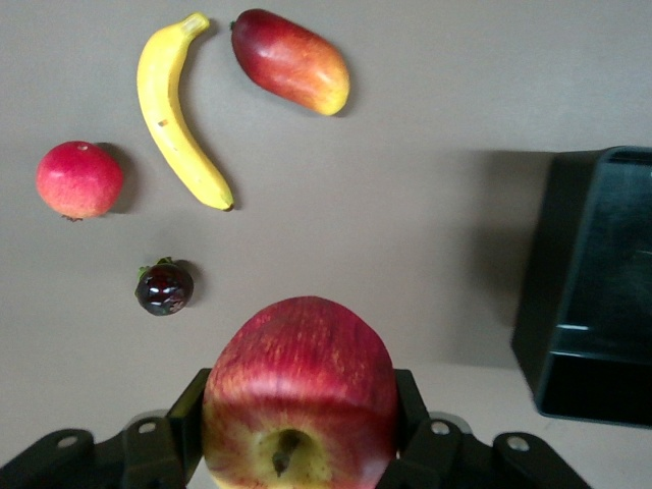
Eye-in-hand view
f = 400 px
distance the spot at (406,240) to the apple @ (300,393): 34.0 cm
depth to the apple @ (300,393): 11.7 cm
camera range to the spot at (260,337): 13.3 cm
estimated depth of the spot at (116,472): 10.2 cm
nearest pick (the spot at (404,458), the spot at (141,48)): The spot at (404,458)
farther item, the spot at (259,90) vs the spot at (561,439): The spot at (561,439)
